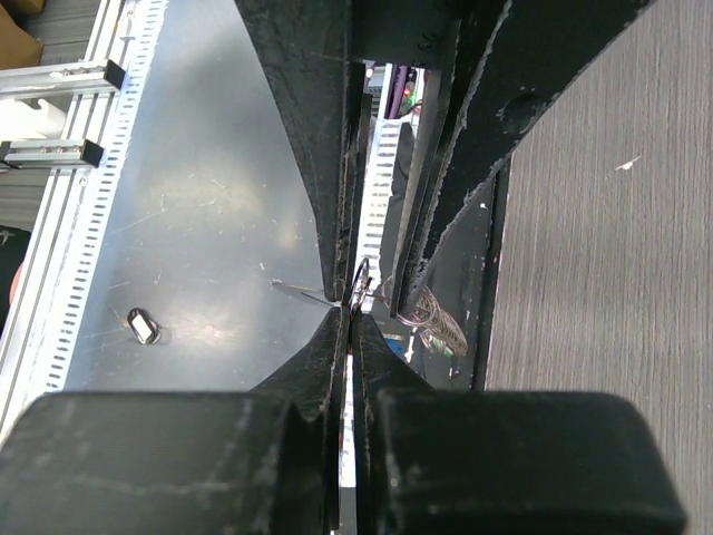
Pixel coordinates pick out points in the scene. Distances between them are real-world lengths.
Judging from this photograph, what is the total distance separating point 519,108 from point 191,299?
1.502 ft

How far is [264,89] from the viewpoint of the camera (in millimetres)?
514

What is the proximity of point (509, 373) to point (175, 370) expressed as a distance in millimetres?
341

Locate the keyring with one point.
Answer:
[359,285]

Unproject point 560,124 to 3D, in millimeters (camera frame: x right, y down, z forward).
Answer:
(191, -134, 408)

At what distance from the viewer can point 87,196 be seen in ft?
1.839

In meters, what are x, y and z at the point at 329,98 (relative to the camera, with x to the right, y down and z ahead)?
(-0.006, -0.033, 0.085)

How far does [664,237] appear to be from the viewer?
1.189 feet

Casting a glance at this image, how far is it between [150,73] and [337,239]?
1.932 ft

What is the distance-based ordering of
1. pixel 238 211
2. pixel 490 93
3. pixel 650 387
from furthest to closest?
pixel 238 211 > pixel 650 387 > pixel 490 93

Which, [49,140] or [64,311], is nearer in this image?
[64,311]

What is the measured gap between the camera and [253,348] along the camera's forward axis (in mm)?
449

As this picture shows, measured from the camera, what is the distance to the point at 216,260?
1.583ft

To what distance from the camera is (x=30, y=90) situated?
0.620m

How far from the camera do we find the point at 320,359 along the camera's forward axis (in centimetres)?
9.7

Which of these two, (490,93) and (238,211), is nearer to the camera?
(490,93)

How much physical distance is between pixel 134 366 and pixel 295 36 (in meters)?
0.498

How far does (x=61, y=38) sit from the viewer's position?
1876 millimetres
